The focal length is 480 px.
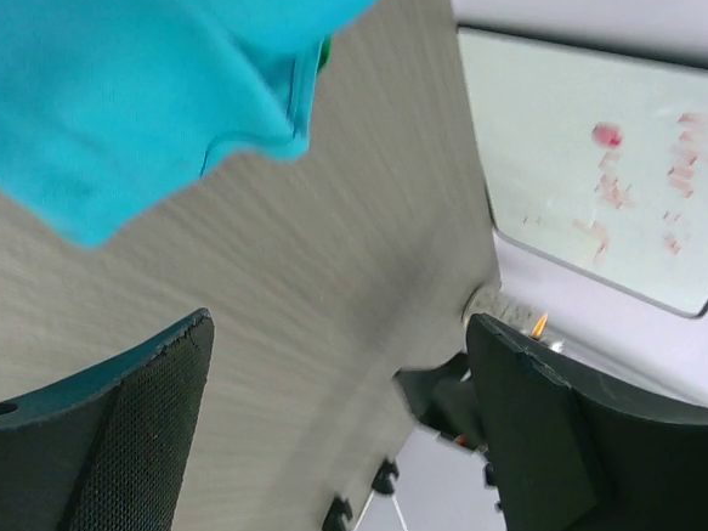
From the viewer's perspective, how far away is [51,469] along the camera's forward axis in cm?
6.8

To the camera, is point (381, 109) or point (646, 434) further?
point (381, 109)

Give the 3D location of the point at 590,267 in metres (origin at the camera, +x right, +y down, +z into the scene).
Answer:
(0.343, 0.004, 0.687)

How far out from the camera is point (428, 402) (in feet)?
1.587

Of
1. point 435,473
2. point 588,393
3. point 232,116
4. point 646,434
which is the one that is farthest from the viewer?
point 435,473

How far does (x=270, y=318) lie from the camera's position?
1.307ft

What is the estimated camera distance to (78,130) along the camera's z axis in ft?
0.639

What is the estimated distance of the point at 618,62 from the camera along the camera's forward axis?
356 millimetres

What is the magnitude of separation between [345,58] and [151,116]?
0.542 feet

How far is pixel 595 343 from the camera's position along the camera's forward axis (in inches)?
38.12

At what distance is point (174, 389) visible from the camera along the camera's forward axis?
117 mm

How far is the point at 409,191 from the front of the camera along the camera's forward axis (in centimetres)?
49.5

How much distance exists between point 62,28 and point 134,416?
0.515ft

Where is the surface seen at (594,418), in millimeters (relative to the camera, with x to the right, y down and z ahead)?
(39, 25, 76)

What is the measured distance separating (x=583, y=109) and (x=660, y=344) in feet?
1.816

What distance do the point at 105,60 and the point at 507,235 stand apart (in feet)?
2.213

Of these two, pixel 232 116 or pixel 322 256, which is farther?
pixel 322 256

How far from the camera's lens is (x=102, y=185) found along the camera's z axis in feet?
0.714

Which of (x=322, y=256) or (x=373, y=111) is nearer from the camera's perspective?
(x=373, y=111)

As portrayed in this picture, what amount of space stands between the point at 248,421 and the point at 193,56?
334 mm

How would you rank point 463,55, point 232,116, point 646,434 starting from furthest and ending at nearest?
point 463,55
point 232,116
point 646,434

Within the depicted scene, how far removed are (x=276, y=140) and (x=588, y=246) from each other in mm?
519

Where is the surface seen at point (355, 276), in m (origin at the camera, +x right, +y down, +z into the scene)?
(0.001, 0.011, 0.481)
